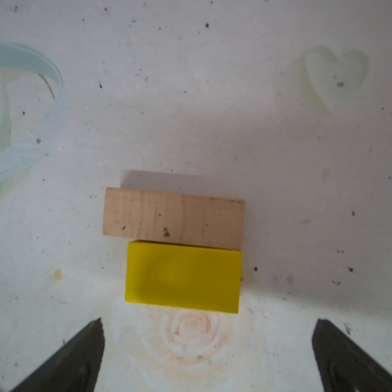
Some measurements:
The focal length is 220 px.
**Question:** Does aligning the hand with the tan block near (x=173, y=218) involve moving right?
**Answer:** No.

